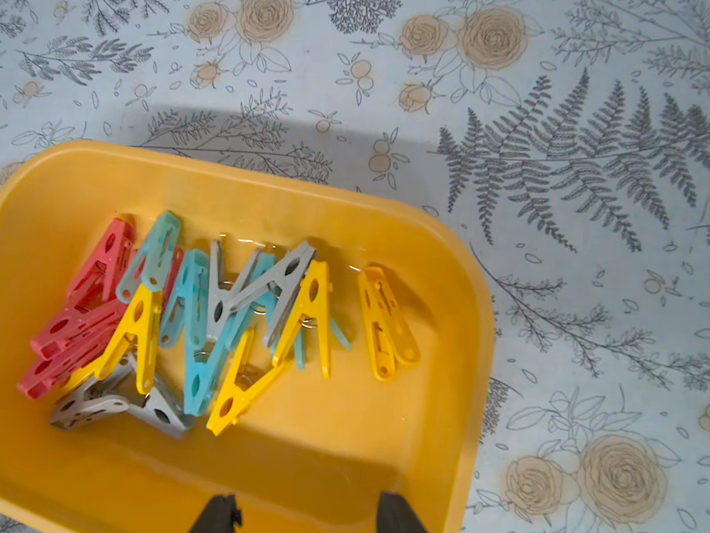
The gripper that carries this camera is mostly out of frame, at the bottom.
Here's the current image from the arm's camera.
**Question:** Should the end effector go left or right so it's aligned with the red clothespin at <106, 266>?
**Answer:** For the red clothespin at <106, 266>, it's left.

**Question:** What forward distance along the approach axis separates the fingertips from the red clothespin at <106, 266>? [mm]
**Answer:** That'd be 168 mm.

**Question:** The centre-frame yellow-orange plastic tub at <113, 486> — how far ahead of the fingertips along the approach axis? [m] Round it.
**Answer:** Around 0.08 m forward.

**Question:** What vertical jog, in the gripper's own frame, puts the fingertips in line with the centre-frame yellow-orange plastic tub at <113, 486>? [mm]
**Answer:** It's 89 mm down in the gripper's frame.

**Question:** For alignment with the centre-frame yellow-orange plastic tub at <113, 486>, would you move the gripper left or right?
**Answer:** Hmm, left.

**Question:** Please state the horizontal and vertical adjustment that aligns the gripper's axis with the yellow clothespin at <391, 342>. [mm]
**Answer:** It's 44 mm right and 26 mm down.

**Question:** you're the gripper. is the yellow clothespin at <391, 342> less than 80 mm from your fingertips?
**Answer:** no

